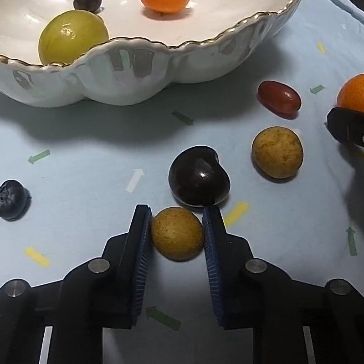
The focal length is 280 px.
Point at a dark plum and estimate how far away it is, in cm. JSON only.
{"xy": [199, 183], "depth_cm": 12.0}
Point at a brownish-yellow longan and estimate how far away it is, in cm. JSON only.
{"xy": [277, 153], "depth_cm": 12.8}
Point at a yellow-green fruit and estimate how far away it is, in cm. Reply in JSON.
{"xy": [73, 36], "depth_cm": 15.1}
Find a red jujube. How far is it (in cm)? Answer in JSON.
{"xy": [279, 98], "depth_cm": 16.2}
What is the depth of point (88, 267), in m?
0.076
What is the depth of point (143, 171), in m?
0.147
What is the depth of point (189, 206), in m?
0.132
